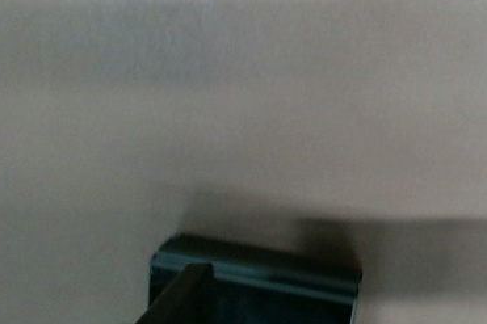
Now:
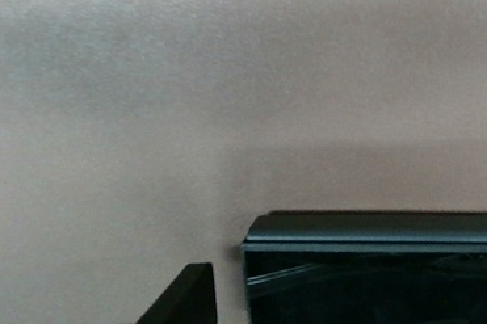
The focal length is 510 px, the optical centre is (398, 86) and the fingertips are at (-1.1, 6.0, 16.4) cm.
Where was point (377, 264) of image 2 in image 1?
[252, 291]
